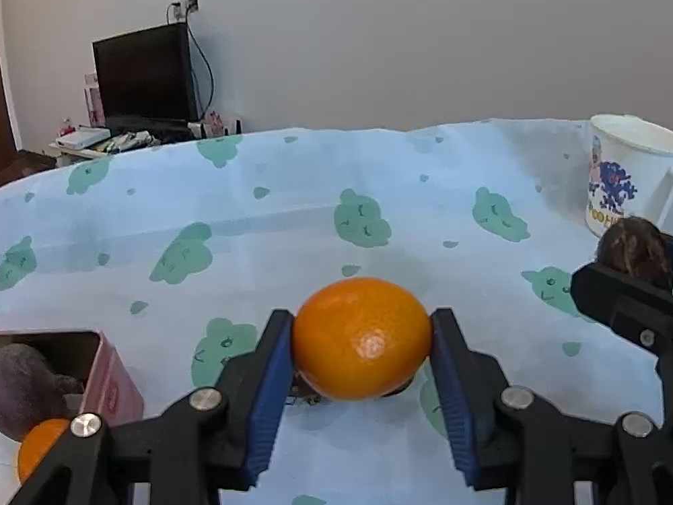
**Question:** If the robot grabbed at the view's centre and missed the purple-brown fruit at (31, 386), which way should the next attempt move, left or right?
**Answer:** Left

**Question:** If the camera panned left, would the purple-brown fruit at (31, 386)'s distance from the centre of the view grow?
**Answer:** No

